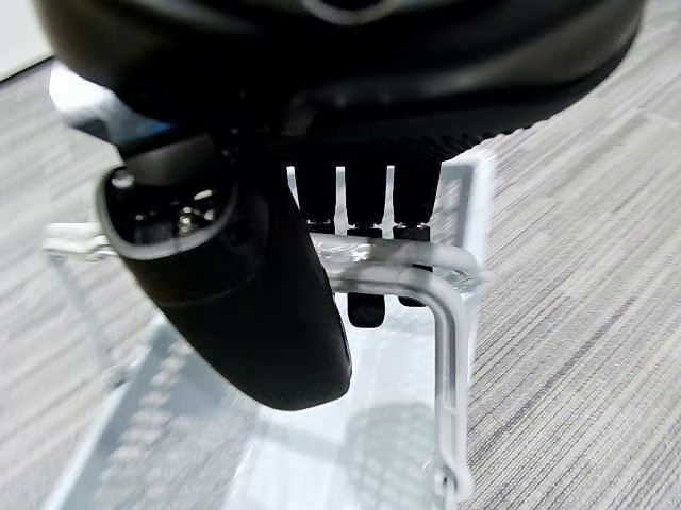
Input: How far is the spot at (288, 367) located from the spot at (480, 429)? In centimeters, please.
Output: 58.9
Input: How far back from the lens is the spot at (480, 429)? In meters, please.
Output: 0.544
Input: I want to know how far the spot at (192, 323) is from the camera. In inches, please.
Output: 2.5
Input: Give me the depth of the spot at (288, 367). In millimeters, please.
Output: 74
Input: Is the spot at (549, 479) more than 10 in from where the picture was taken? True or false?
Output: True
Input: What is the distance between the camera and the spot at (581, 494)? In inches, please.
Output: 18.8
